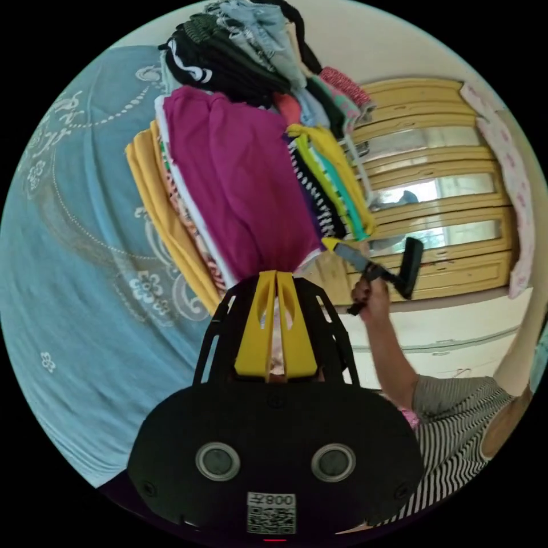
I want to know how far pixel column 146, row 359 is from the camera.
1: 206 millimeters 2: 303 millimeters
1
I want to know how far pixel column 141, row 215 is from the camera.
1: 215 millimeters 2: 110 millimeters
1
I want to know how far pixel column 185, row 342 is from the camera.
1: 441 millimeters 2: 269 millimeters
2
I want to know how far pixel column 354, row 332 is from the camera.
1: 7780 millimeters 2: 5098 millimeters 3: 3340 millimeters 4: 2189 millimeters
4
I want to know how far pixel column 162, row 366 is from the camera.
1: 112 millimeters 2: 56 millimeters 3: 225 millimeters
3
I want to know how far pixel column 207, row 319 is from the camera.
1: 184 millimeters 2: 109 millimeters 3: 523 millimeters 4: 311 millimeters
4
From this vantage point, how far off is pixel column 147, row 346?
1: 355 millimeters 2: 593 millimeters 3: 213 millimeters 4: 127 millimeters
3
